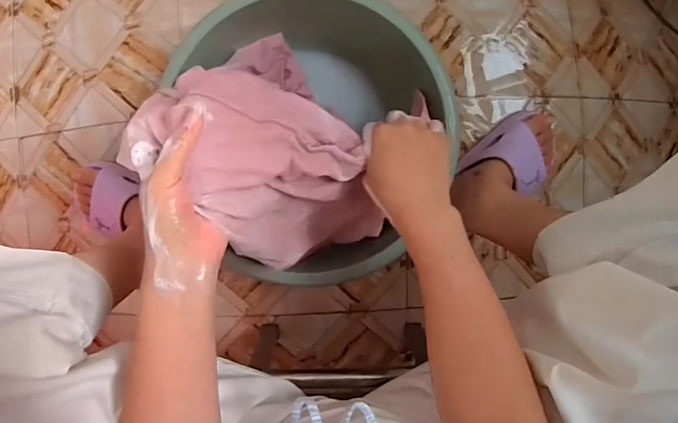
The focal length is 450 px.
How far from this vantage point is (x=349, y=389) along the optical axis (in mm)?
533

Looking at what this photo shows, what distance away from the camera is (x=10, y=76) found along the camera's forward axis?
22.81 inches

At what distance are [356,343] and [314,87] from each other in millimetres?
382

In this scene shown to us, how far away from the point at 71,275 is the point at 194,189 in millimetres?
153

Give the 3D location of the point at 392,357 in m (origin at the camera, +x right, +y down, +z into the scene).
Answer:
(0.089, 0.224, 0.675)

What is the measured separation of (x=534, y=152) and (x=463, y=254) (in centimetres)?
31.1

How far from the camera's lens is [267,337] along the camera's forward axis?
0.648 m

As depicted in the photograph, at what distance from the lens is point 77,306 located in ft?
1.092

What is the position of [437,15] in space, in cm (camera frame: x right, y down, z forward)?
(15.3, -27.9, 60.4)

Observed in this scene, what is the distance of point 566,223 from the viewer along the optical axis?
41.2 cm

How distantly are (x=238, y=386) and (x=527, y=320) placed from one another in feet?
0.912

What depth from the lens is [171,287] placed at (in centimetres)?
30.6

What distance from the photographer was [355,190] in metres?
0.490

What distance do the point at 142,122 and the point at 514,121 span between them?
49.7 cm

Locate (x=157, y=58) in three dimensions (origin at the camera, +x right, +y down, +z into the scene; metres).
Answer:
(-0.254, -0.223, 0.587)

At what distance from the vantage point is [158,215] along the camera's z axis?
0.976 ft

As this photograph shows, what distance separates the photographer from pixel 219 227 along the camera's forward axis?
335 mm
